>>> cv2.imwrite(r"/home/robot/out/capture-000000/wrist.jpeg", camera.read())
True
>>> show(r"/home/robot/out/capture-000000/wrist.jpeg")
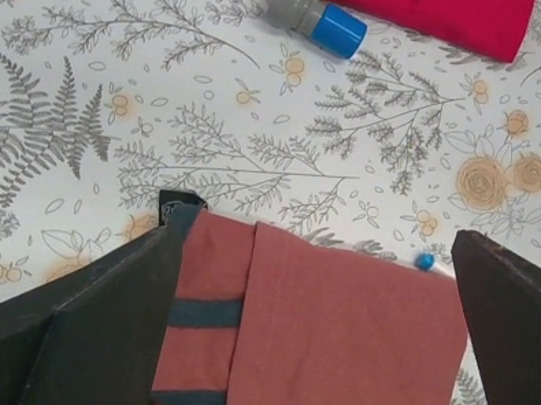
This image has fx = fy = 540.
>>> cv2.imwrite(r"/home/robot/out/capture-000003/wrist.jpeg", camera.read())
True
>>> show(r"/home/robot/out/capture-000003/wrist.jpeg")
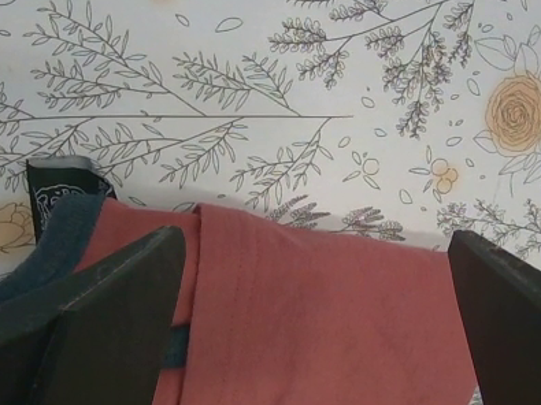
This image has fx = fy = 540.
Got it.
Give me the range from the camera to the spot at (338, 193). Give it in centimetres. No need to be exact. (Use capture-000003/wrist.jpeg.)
24
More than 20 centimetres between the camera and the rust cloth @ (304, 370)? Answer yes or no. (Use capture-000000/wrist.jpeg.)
yes
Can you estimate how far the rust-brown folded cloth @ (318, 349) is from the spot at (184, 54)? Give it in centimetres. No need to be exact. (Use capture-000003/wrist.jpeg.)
13
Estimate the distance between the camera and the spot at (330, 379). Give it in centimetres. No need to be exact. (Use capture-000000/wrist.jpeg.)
33
